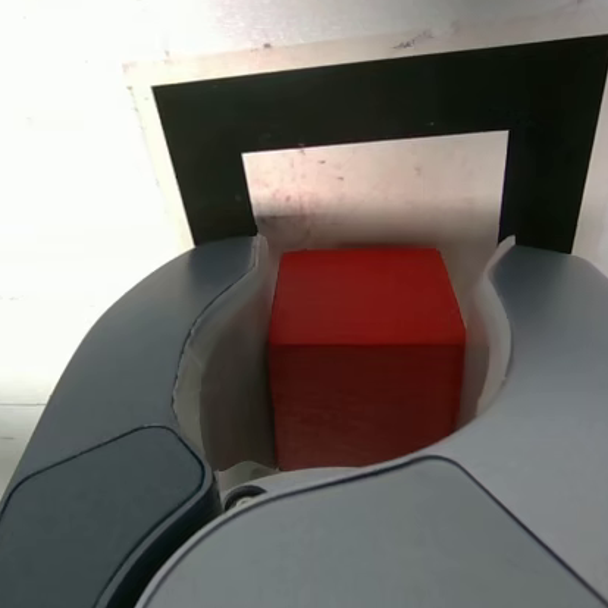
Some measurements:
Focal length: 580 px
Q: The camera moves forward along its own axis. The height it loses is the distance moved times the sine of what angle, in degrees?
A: 50°
